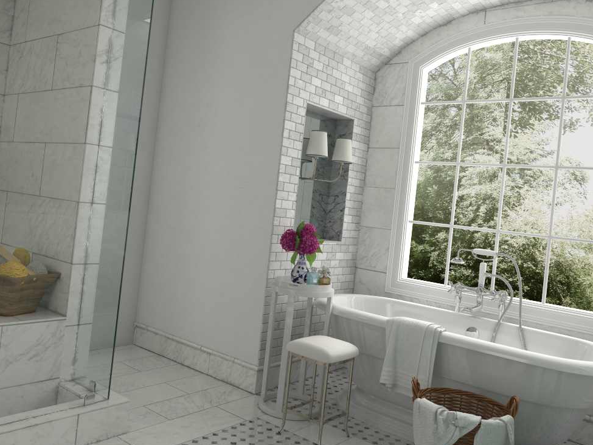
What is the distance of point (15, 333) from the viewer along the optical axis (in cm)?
272

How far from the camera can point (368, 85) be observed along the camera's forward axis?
486 cm

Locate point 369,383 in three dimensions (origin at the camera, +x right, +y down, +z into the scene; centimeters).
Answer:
(51, 112, 380)

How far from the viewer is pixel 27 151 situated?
2662 mm

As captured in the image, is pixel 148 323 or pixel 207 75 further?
pixel 148 323

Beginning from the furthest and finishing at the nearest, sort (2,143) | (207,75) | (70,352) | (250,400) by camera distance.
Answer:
1. (207,75)
2. (250,400)
3. (70,352)
4. (2,143)

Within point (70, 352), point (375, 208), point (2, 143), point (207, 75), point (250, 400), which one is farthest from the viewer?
point (375, 208)

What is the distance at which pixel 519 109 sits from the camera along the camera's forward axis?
9.07 meters

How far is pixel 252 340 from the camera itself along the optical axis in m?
4.12

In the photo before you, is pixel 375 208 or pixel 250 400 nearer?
pixel 250 400

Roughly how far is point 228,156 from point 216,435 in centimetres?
211

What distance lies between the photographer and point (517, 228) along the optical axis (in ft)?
29.6

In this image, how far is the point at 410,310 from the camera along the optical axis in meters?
4.32

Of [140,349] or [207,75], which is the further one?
[140,349]

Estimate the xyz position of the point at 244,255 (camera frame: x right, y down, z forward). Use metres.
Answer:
(-0.41, 0.26, 4.22)

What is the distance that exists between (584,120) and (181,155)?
6.76 meters

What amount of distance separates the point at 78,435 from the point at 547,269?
3.30 m

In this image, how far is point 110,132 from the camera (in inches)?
118

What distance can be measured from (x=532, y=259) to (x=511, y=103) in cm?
538

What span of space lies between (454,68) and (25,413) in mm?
9062

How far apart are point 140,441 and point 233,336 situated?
1.23 metres

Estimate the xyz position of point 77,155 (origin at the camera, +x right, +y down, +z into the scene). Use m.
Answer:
(-1.17, -0.36, 2.87)

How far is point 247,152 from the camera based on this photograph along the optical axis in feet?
13.9
